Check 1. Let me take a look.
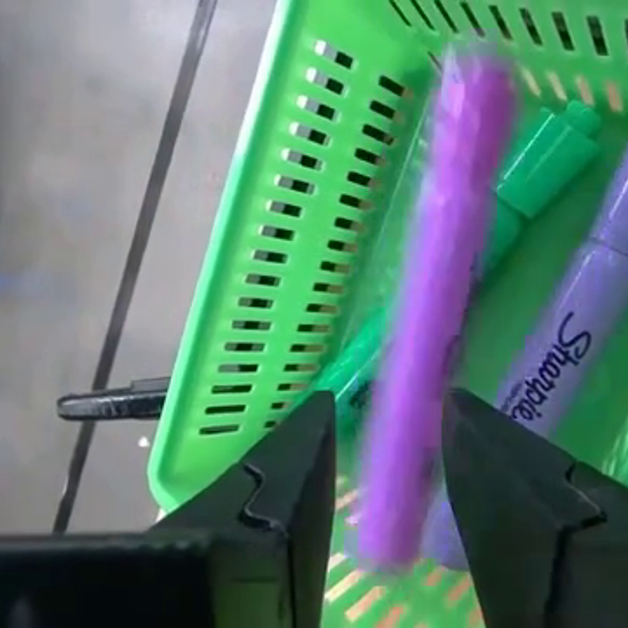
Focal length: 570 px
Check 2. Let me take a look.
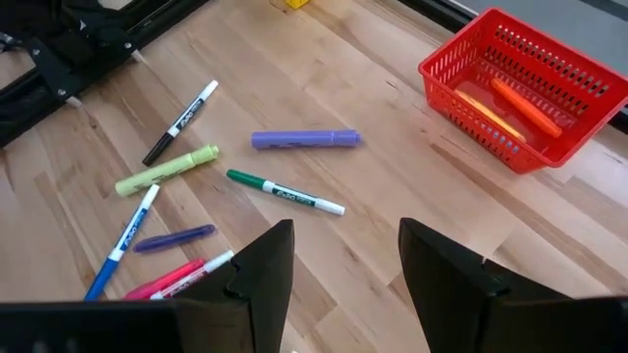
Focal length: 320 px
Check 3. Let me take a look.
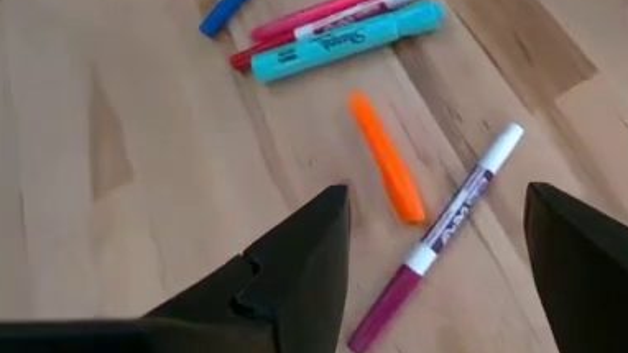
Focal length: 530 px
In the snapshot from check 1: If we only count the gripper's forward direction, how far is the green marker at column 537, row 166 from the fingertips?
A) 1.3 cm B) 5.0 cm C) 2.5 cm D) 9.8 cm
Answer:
B) 5.0 cm
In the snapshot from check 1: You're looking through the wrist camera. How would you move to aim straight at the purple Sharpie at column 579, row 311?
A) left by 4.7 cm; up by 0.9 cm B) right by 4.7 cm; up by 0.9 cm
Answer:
B) right by 4.7 cm; up by 0.9 cm
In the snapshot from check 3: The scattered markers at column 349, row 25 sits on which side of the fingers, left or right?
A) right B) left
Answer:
B) left
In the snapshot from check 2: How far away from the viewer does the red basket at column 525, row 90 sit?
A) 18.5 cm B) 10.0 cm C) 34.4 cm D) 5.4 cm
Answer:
C) 34.4 cm
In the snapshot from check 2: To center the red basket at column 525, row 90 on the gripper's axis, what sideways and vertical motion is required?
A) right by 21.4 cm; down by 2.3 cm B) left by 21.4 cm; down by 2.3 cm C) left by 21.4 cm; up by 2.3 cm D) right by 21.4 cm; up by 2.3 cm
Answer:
D) right by 21.4 cm; up by 2.3 cm
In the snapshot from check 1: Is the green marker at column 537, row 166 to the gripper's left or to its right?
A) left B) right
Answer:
B) right
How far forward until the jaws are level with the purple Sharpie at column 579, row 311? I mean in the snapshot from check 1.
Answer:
3.0 cm
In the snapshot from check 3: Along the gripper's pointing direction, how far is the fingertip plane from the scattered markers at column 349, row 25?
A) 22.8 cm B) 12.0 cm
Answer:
A) 22.8 cm
